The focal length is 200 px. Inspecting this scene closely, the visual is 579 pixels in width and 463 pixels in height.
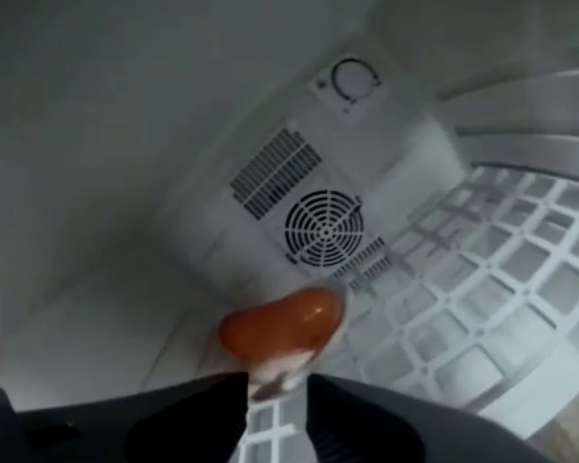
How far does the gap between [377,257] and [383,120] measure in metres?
0.141

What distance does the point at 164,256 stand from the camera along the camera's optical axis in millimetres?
212

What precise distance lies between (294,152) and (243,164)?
0.050m

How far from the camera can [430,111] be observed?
17.7cm

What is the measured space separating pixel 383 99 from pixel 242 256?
8.58 inches

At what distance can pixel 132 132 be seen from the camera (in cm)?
11.1

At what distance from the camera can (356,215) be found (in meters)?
0.204

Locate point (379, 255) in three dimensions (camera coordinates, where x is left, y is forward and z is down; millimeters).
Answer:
(-99, 210, 24)

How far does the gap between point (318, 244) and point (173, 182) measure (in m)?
0.163

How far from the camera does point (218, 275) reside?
0.220 m

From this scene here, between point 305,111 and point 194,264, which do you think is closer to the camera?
point 305,111

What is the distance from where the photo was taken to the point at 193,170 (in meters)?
0.188

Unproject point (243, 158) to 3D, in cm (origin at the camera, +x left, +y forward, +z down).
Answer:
(4.4, 19.0, -7.1)

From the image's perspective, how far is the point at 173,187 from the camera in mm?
190

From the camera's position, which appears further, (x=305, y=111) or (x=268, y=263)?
(x=268, y=263)

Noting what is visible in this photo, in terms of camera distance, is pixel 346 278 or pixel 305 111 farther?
pixel 346 278

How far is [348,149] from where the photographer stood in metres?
0.190

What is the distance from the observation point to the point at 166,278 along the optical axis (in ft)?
0.655

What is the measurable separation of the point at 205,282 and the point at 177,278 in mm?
34

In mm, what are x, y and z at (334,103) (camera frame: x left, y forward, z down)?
(-43, 180, -123)

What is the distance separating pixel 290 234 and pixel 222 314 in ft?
0.417
